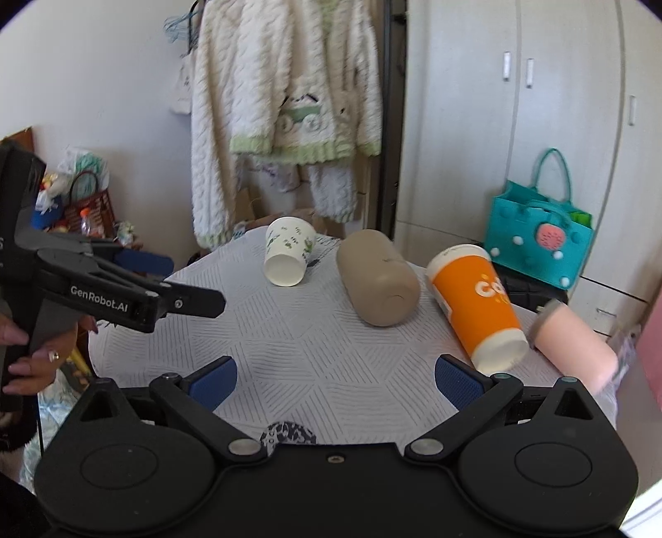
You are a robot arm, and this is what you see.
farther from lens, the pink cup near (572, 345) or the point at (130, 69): The point at (130, 69).
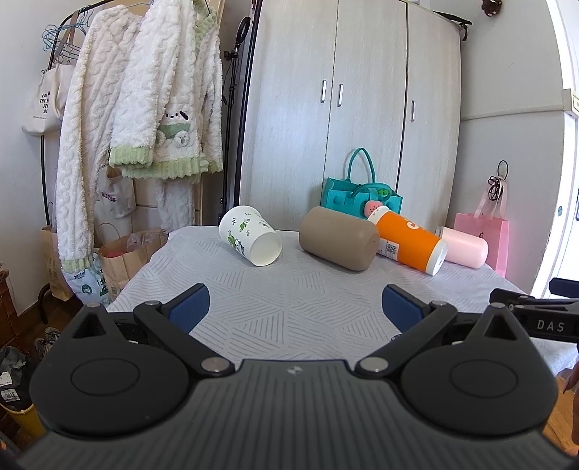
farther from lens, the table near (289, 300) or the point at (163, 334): The table near (289, 300).
